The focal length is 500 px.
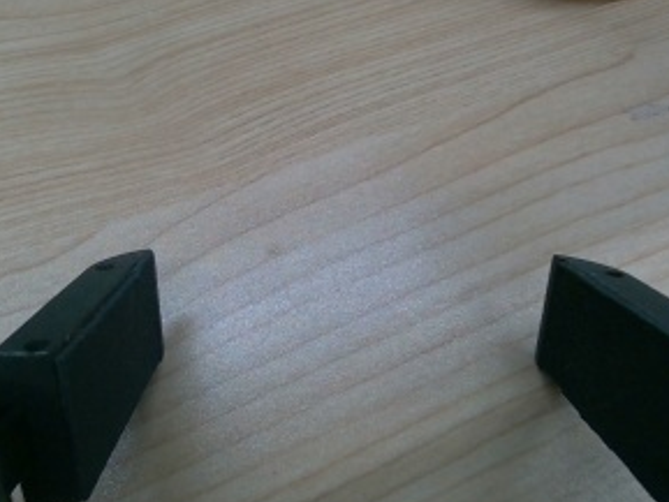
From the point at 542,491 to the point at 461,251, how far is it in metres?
0.051

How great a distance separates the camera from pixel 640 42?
0.155m

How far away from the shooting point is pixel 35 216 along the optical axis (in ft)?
0.377

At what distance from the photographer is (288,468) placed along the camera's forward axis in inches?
3.66

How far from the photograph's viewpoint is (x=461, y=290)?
0.369 ft

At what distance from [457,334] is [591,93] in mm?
85

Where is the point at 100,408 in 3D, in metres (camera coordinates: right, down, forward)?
(-0.033, 0.022, 0.068)

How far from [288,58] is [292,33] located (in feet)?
0.036

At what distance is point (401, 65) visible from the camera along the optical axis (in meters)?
0.145

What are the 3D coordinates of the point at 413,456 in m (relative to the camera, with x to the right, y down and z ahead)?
(0.015, 0.039, 0.095)

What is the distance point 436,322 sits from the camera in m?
0.109

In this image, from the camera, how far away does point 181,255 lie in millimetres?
112

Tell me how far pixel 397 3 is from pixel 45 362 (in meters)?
0.146

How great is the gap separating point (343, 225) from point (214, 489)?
0.204 feet

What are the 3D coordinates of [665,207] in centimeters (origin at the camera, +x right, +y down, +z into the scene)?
(8.0, -1.1, 12.7)

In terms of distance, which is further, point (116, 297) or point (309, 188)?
point (309, 188)

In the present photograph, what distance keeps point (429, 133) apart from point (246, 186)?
0.050m

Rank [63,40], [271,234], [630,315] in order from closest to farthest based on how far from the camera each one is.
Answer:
1. [630,315]
2. [271,234]
3. [63,40]

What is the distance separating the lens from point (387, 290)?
0.112 m

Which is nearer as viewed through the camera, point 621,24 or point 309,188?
point 309,188

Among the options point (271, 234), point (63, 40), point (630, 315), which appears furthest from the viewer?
point (63, 40)

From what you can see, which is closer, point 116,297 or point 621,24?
point 116,297

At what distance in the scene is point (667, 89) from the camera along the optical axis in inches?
5.77
